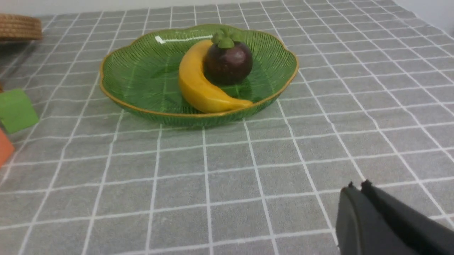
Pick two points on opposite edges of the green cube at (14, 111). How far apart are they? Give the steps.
Real span: about 4.7 cm
Edge pixels: (5, 91), (23, 128)
Span in the image = sqrt((23 - 5)^2 + (128 - 91)^2) = 41 px
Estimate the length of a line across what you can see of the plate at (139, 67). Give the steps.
Real span: about 23.6 cm
Edge pixels: (100, 82), (297, 69)
Span in the image = sqrt((297 - 100)^2 + (82 - 69)^2) = 197 px
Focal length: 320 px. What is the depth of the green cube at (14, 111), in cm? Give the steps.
Distance = focal length * real span / span in the image = 320 * 4.7 / 41 = 36.7 cm
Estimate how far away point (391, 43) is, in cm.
53.9
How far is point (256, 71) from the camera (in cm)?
47.0
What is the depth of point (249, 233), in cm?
25.8
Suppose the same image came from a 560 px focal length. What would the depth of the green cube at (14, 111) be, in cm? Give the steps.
Distance = focal length * real span / span in the image = 560 * 4.7 / 41 = 64.2 cm
